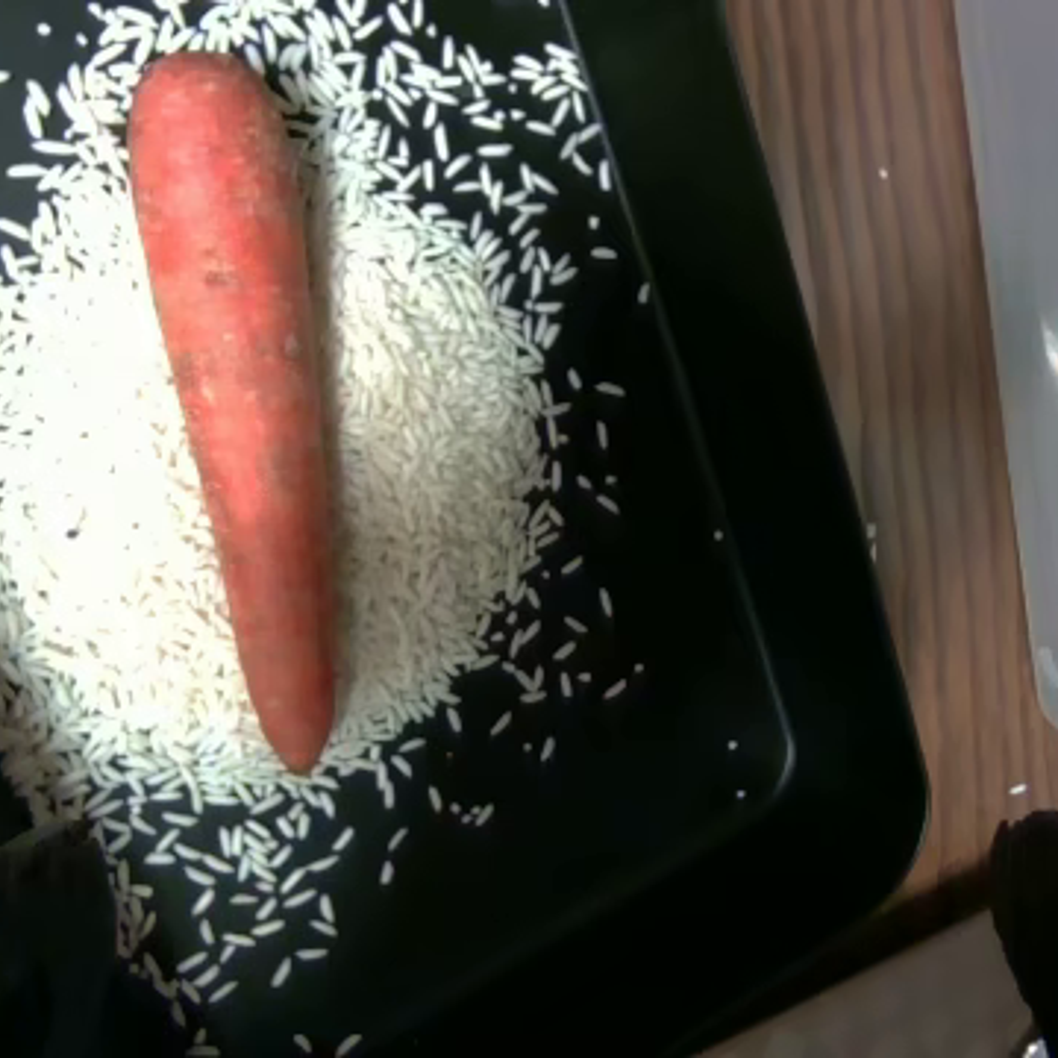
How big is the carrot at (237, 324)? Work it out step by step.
True span ≈ 13.4 cm
Opposite edges: (196, 55), (306, 769)
Apparent span = √((306 − 196)² + (769 − 55)²) = 722 px
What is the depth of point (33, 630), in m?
0.182
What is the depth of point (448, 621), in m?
0.213
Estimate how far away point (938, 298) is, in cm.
25.6
